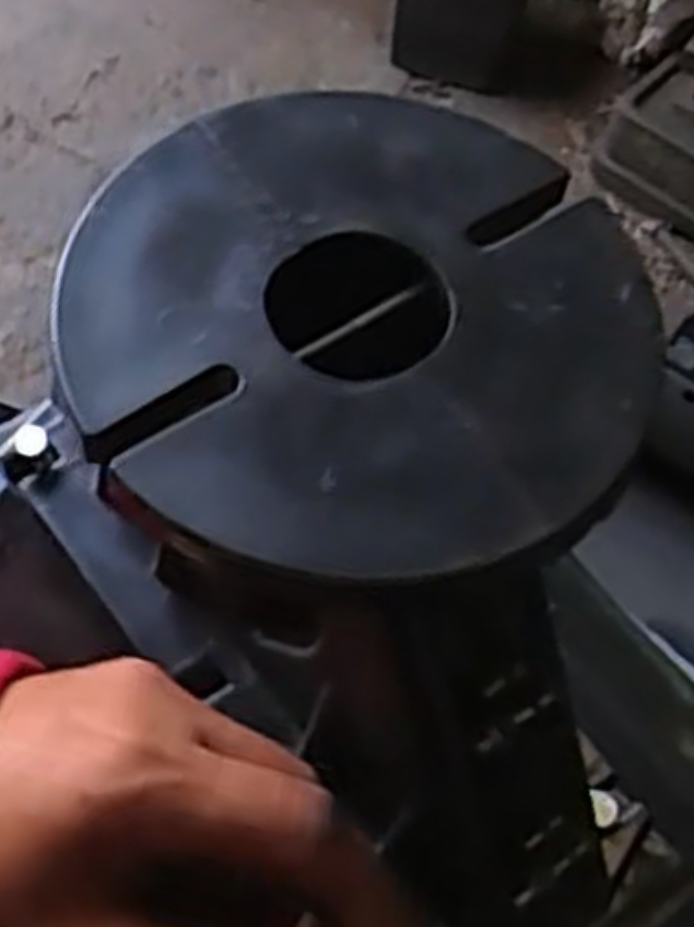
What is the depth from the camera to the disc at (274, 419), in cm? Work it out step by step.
Edges: (52, 338), (662, 338)
Real span across the view ≈ 11.9 cm
Span in the image = 662 − 52 = 610 px
Focal length ≈ 1340 px
Distance from the camera = focal length × real span / span in the image = 1340 × 11.9 / 610 = 26.1 cm
